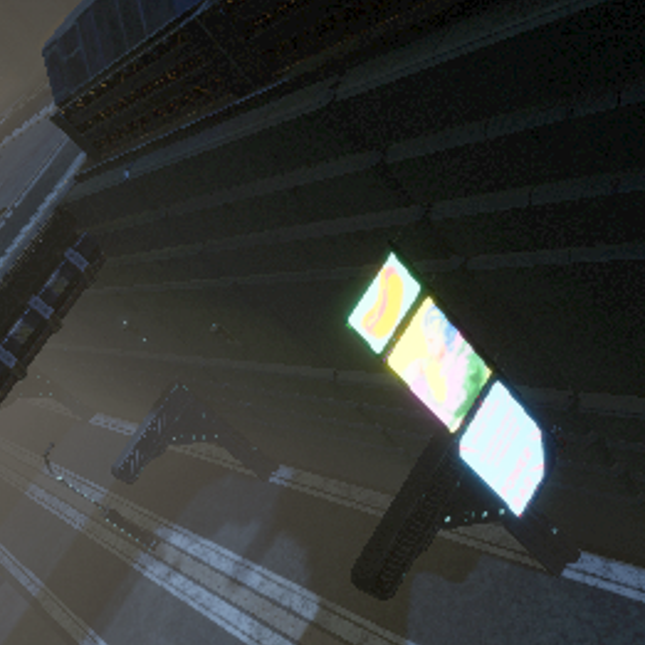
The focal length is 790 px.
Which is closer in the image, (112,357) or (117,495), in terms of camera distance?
(112,357)

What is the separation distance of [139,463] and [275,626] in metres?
6.60

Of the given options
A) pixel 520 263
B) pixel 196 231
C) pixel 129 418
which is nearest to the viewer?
pixel 520 263

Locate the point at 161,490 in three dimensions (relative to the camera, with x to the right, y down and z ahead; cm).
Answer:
(-663, 698, 3132)

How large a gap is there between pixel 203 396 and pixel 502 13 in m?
18.8

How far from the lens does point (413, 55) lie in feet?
28.2

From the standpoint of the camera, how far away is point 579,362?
11.6 metres

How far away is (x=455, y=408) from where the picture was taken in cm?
1166

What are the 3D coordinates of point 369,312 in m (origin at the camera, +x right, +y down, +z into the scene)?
(0.58, -0.05, 10.67)

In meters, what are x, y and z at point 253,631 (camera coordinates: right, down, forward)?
(-2.05, 9.19, 22.15)

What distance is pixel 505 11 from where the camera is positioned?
25.6 ft

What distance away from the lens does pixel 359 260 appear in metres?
12.2

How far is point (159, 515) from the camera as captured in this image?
30.1m

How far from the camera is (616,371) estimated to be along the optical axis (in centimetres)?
1131

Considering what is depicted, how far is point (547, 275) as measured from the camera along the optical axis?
10.0m

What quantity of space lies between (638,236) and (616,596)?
10.3 metres

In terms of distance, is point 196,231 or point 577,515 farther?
point 577,515

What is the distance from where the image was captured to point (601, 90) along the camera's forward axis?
774 centimetres

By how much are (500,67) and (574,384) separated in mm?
5762

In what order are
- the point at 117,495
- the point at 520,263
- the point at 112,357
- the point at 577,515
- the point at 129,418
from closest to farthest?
the point at 520,263 → the point at 577,515 → the point at 112,357 → the point at 117,495 → the point at 129,418

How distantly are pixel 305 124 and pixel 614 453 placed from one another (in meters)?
7.04

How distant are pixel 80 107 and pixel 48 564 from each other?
2524 cm

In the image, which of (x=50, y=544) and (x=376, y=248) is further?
(x=50, y=544)
